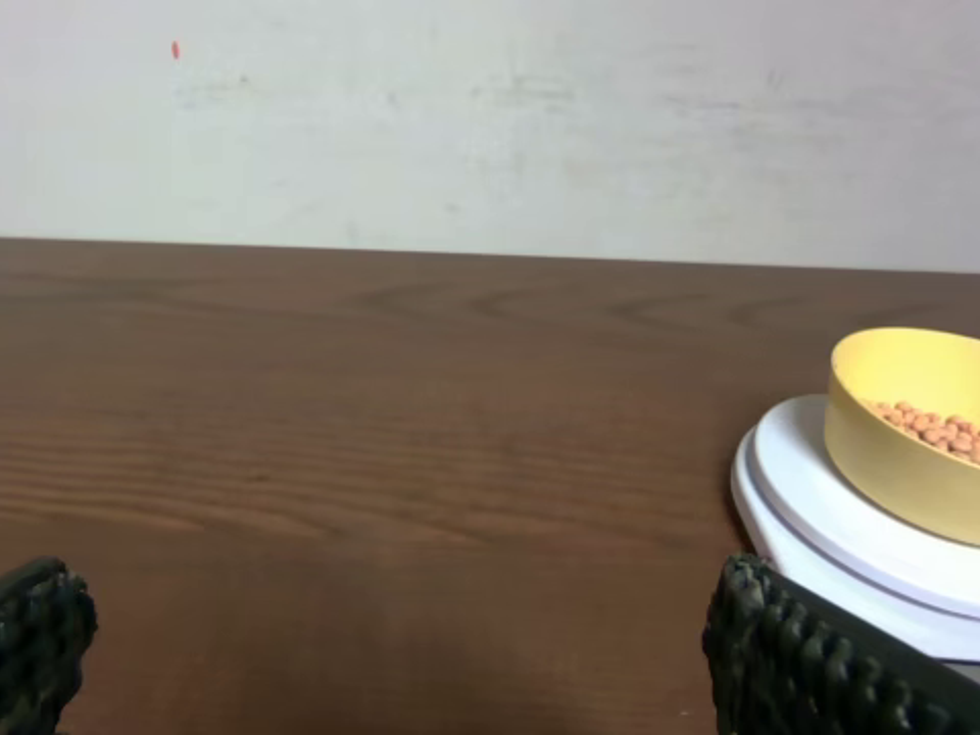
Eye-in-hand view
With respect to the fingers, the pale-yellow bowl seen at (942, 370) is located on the right.
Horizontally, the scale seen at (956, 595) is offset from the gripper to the right.
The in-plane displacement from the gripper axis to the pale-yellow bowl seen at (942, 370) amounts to 268 millimetres right and 72 millimetres down.
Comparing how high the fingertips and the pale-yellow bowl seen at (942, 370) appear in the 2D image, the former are lower.
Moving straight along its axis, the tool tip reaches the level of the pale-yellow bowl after 223 millimetres.
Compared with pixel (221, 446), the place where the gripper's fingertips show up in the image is lower.
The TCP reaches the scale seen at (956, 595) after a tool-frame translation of 217 millimetres right, 120 millimetres down and 122 millimetres forward.
